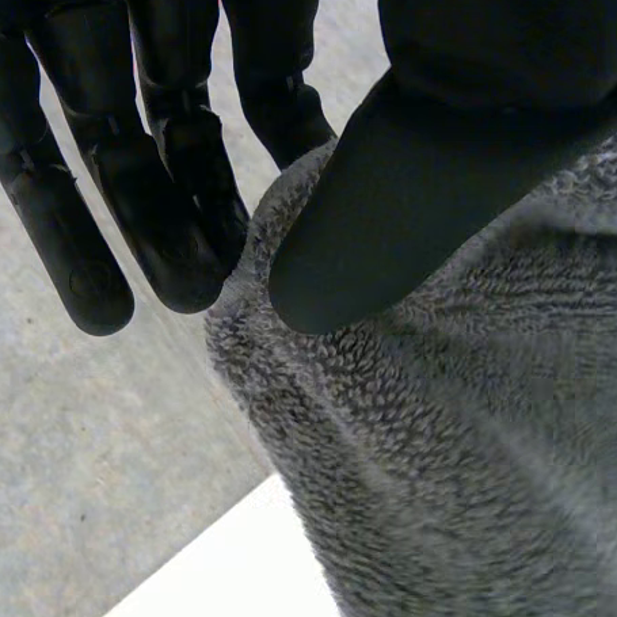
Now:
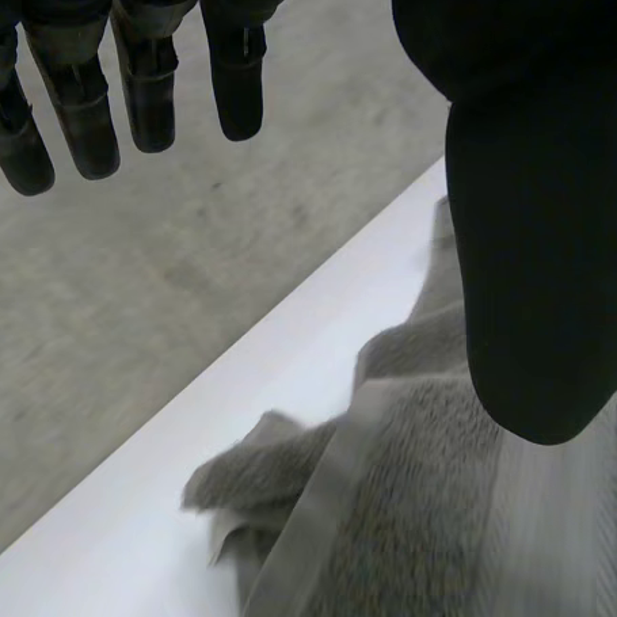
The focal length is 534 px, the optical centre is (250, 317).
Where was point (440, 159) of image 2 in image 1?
hidden
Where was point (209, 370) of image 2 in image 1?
[267, 483]
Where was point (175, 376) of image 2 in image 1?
[234, 486]
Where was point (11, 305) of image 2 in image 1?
[86, 411]
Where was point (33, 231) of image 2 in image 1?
[111, 342]
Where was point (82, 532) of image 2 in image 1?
out of view
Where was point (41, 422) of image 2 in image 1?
[103, 525]
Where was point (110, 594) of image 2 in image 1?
out of view
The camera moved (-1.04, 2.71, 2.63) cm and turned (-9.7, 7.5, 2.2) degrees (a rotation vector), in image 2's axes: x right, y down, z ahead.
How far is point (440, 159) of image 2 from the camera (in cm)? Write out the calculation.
In image 1: hidden, so can't triangulate
Estimated depth ≈ 81.3 cm
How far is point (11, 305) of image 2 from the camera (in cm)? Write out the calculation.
In image 1: (86, 411)
Lens distortion: small
Corrected for the turn = (86, 411) rotated by (9.7, -7.5, -2.2) degrees = (11, 330)
Parallax in y = 330 - 305 = 25 px
Pixels from centre = 330 - 317 = 13 px
Depth = (focal length * move down - pixels from centre * move ahead) / parallax = (534 * 2.71 - 13 * 2.63) / 25 = (1447.14 - 34.19) / 25 = 1412.95 / 25 = 56.5 cm
